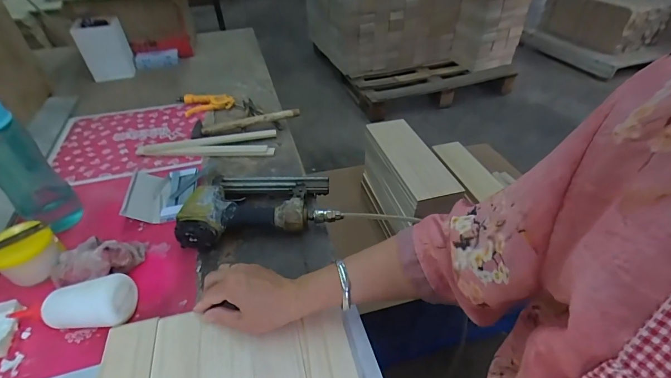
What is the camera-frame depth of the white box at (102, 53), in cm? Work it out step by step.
Edges: (89, 17), (117, 79)
Real size parallel to the image plane: about 20.3 cm
Size in the image = sqrt((117 - 89)^2 + (79 - 17)^2) = 68 px
Focal length: about 340 px
Depth = focal length * real size / size in the image = 340 * 20.3 / 68 = 101.5 cm
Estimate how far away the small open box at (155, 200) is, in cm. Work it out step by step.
Edges: (120, 214), (196, 168)
Real size parallel to the image plane: about 16.5 cm
Size in the image = sqrt((196 - 120)^2 + (214 - 168)^2) = 89 px
Depth = focal length * real size / size in the image = 340 * 16.5 / 89 = 63.0 cm
